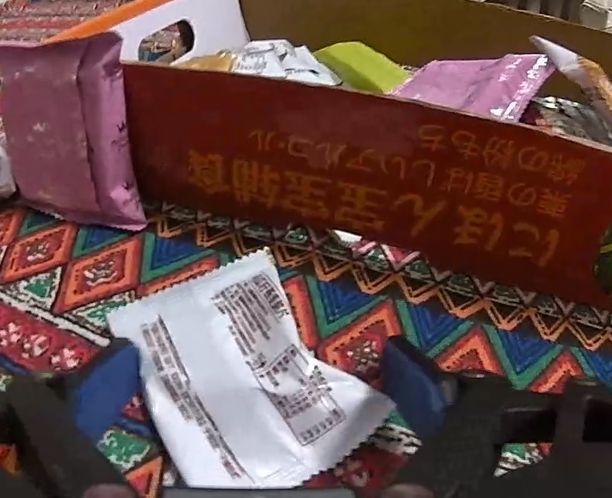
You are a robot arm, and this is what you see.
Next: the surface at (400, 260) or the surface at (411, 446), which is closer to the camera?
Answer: surface at (411, 446)
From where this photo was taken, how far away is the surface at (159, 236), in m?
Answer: 0.216
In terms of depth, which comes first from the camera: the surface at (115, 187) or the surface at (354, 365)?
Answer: surface at (354, 365)
